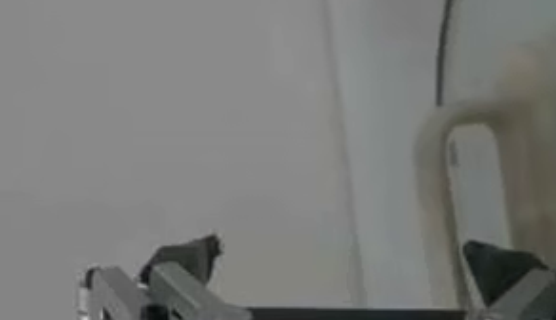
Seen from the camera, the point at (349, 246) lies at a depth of six hundred eighteen millimetres.
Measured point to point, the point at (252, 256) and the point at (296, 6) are two hundred forty-four millimetres apart.
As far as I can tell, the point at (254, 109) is six hundred six millimetres from the camera.
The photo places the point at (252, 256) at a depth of six hundred fourteen millimetres.
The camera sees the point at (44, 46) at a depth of five hundred eighty-four millimetres.
